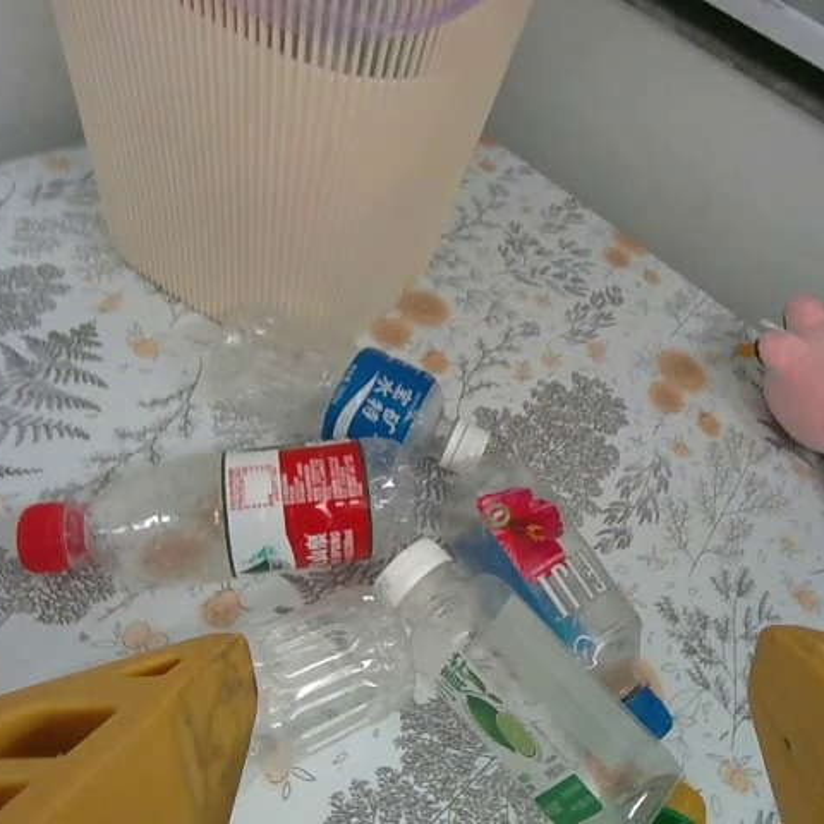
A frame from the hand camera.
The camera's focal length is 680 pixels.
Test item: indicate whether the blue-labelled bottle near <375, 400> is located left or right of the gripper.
left

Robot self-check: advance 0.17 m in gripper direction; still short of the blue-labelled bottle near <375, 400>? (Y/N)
Y

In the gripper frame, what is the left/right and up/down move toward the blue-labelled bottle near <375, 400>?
left: 0.067 m, down: 0.081 m

